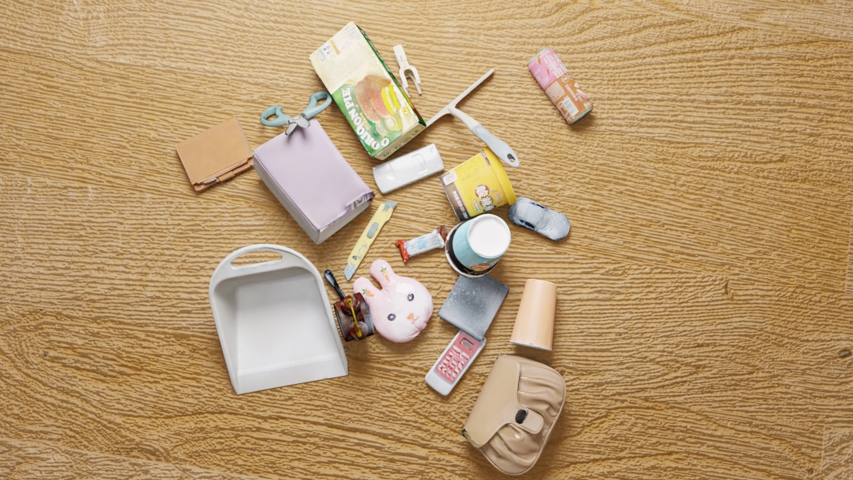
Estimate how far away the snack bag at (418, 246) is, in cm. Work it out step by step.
Edges: (400, 252), (447, 233)
Actual size ≈ 9.7 cm
Size in the image = √((447 − 400)² + (252 − 233)²) = 51 px
Focal length ≈ 610 px
Depth = focal length × actual size ÷ size in the image = 610 × 9.7 ÷ 51 = 116.0 cm
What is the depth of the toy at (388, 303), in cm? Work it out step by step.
Edges: (357, 278), (416, 336)
Actual size ≈ 15.6 cm
Size in the image = √((416 − 357)² + (336 − 278)²) = 83 px
Depth = focal length × actual size ÷ size in the image = 610 × 15.6 ÷ 83 = 114.7 cm
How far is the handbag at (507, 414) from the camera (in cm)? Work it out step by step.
Edges: (540, 362), (491, 464)
Actual size ≈ 20.5 cm
Size in the image = √((540 − 491)² + (464 − 362)²) = 113 px
Depth = focal length × actual size ÷ size in the image = 610 × 20.5 ÷ 113 = 110.7 cm
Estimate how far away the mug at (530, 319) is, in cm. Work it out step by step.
Edges: (544, 280), (531, 347)
Actual size ≈ 12.8 cm
Size in the image = √((544 − 531)² + (347 − 280)²) = 68 px
Depth = focal length × actual size ÷ size in the image = 610 × 12.8 ÷ 68 = 114.8 cm
